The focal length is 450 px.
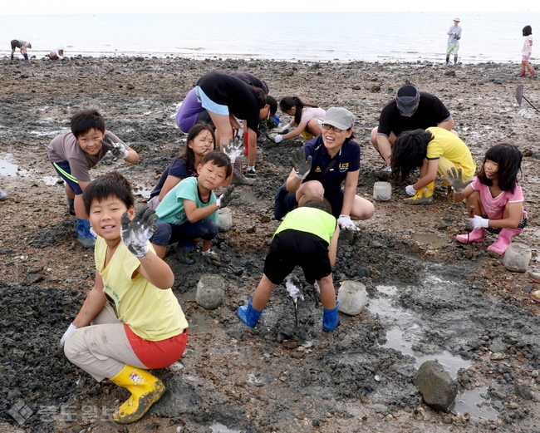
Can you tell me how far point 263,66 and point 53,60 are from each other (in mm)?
7579

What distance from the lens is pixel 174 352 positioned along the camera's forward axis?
2246 mm

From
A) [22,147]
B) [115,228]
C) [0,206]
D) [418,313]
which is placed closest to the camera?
[115,228]

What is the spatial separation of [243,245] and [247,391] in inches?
66.4

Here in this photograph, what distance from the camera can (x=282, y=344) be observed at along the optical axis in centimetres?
276

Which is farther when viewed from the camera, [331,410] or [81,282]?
[81,282]

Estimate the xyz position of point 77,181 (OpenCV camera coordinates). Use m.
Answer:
(-1.62, -0.29, 3.78)

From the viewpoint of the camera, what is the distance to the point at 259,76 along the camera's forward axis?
504 inches

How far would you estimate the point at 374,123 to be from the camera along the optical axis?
768 cm

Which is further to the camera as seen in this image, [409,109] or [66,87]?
[66,87]

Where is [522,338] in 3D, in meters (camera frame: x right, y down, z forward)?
(1.57, 0.76, 2.79)

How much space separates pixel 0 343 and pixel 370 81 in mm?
11178

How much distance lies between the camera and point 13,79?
1114 cm

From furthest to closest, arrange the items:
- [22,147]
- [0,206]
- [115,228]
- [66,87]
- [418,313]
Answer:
[66,87]
[22,147]
[0,206]
[418,313]
[115,228]

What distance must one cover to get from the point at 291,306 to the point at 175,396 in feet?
3.50

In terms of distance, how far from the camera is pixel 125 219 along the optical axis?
1858mm

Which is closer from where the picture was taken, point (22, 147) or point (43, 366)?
point (43, 366)

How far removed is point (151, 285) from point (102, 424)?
701 mm

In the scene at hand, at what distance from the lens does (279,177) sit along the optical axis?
5441 millimetres

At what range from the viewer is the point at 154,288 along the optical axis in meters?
2.14

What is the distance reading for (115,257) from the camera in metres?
2.11

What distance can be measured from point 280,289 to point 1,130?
5845mm

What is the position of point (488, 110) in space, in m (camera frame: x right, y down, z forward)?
(4.15, -2.02, 8.55)
